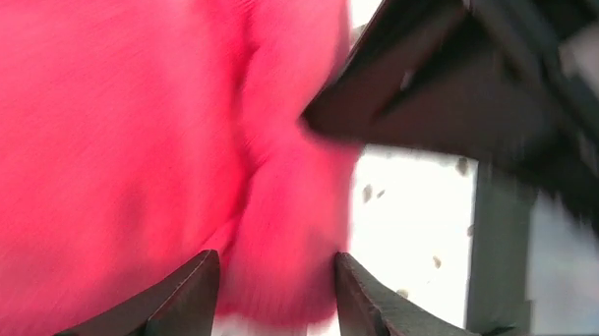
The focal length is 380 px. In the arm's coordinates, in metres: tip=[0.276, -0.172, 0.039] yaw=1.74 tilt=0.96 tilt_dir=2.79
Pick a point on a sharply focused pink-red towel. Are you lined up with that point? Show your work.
Sharply focused pink-red towel: at (145, 84)
Going straight down, the gripper lands at: (270, 258)
Gap right in the image: about -0.041 m
Gap up in the image: about 0.066 m
Image right, in the arm's axes = (cos(yaw), sin(yaw)) = (cos(1.74), sin(1.74)) = (-0.168, 0.986)
Image up, in the arm's axes = (-sin(yaw), cos(yaw)) = (-0.986, -0.168)
Move = gap right * image right + gap up * image up = -0.041 * (-0.168, 0.986) + 0.066 * (-0.986, -0.168) = (-0.058, -0.052) m
Goal = tip + move = (0.276, -0.172) + (-0.058, -0.052) = (0.218, -0.224) m
Length of the move = sqrt((-0.058)^2 + (-0.052)^2) = 0.078 m
Lined up (within 0.02 m)? 0.078 >= 0.02, so no
